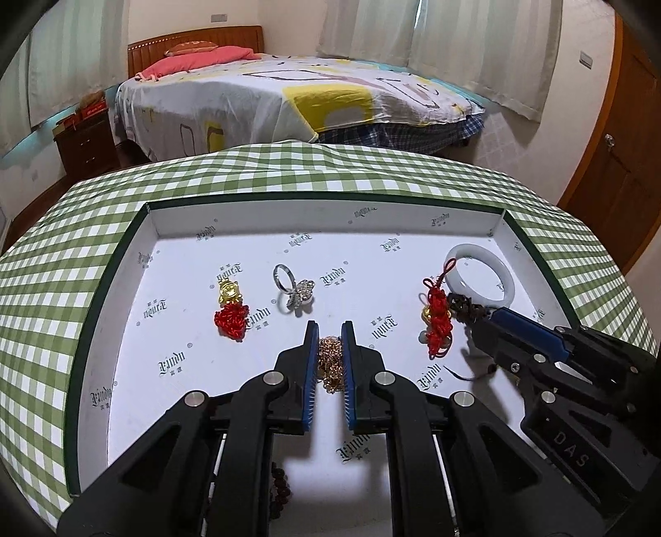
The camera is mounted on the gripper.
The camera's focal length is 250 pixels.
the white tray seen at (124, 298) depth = 0.128 m
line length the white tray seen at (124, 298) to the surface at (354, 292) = 0.158 m
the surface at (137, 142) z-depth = 0.997 m
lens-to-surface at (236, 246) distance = 0.182 m
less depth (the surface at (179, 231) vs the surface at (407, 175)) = the surface at (179, 231)
